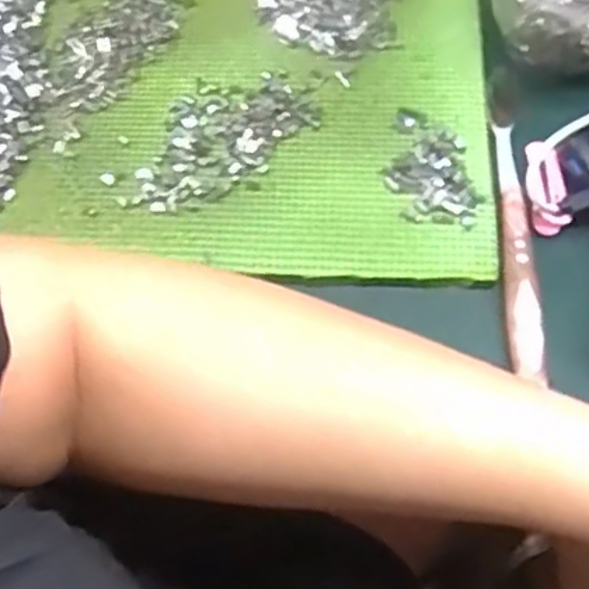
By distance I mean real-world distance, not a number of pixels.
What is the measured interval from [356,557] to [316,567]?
1.17 inches

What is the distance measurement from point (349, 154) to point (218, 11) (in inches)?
5.15

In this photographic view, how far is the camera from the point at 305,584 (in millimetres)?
464

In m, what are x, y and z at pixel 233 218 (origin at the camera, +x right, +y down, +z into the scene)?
(-0.033, -0.039, 0.410)

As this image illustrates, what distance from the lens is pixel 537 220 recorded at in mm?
414

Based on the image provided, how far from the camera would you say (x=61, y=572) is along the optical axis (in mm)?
206

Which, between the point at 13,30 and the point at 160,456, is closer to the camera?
the point at 160,456

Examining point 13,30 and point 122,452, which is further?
point 13,30

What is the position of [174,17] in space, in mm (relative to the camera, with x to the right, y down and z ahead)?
(-73, -164, 472)

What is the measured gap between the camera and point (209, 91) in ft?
1.46

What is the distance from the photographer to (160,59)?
1.505ft

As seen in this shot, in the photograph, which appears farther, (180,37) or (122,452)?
(180,37)

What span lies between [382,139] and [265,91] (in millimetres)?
70

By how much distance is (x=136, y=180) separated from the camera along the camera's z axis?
16.33 inches

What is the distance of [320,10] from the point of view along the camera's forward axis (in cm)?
47.3

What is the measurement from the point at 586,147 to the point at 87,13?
29.2 centimetres

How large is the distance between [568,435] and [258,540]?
0.25 metres

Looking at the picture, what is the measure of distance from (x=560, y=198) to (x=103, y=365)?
27.4 centimetres

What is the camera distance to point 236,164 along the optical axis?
0.42 meters

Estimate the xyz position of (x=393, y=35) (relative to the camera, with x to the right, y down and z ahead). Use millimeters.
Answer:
(55, -147, 467)

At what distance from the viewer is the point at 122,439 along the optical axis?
0.25 metres
